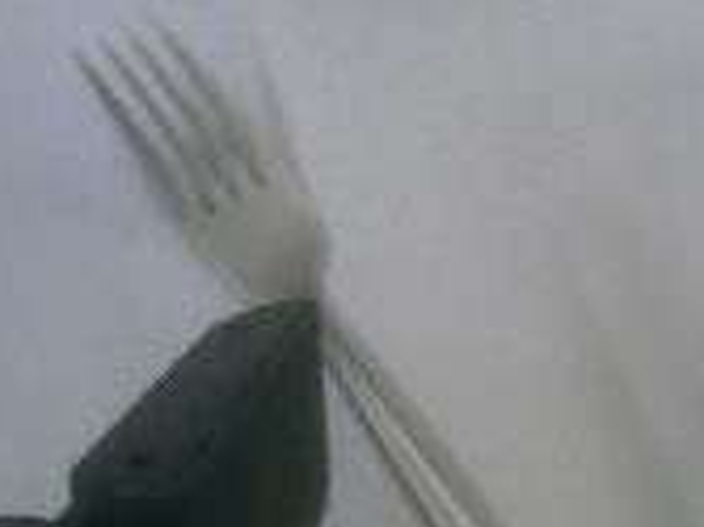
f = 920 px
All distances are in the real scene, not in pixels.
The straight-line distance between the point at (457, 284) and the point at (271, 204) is 4.4 centimetres.
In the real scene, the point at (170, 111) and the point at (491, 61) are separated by 7.2 centimetres, point to point.
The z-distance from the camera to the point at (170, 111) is 21.5 centimetres.
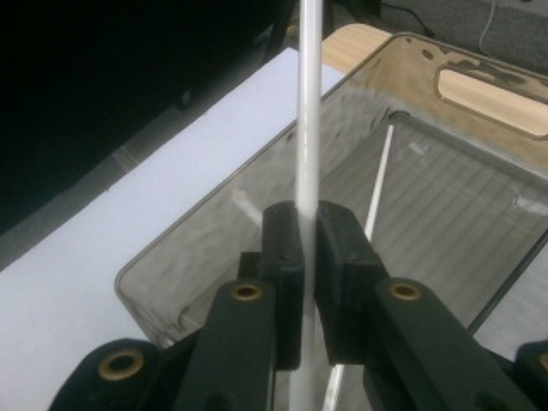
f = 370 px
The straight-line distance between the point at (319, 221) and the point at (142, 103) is 132.1 centimetres.
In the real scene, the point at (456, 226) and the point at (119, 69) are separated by 114.4 centimetres, point to point.
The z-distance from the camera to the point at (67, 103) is 107.6 centimetres.
